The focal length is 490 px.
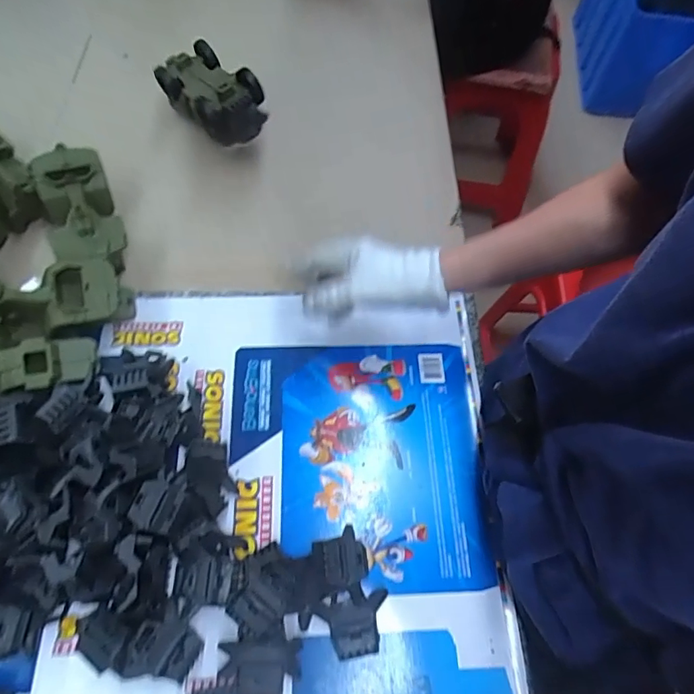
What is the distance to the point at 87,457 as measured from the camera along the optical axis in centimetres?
42.6

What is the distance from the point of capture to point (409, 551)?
47.4cm

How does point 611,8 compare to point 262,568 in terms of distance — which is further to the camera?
point 611,8

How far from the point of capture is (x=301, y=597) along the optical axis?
43.1 cm

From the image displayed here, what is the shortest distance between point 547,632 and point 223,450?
1.034 feet

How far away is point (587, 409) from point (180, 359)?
422mm

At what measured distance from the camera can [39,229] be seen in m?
0.611

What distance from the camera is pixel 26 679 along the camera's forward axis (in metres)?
0.421

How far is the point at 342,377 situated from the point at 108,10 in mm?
966

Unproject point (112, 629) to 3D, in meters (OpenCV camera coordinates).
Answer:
(-0.192, 0.231, 0.402)

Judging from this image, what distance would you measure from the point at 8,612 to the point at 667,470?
48.9 centimetres

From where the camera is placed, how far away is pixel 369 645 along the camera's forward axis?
1.398 feet

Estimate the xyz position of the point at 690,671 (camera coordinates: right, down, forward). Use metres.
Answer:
(0.201, 0.190, 0.287)

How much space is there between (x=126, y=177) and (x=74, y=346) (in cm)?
67.8

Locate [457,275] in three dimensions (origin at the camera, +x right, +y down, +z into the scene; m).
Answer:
(0.098, -0.064, 0.439)

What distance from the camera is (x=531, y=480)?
0.359m

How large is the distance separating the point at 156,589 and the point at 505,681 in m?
0.315

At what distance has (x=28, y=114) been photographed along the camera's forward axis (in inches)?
36.78

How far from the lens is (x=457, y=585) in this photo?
46.2cm

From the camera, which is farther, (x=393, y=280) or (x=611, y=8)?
(x=611, y=8)

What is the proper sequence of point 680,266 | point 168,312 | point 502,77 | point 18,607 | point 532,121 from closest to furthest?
point 680,266
point 18,607
point 168,312
point 502,77
point 532,121

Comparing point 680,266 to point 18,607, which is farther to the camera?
point 18,607

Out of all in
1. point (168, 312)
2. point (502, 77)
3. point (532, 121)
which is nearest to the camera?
point (168, 312)
